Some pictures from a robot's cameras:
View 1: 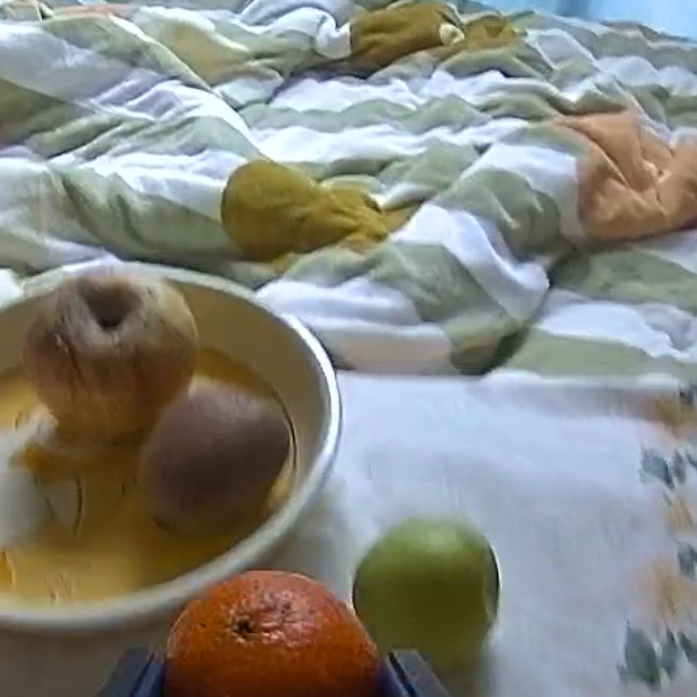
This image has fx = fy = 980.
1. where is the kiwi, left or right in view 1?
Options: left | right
left
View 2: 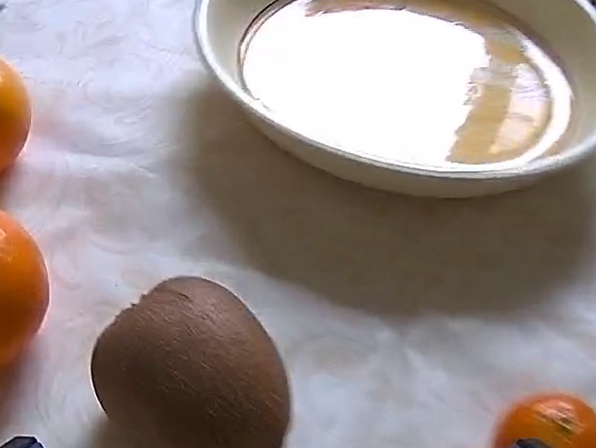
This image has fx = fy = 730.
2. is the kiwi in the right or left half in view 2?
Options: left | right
left
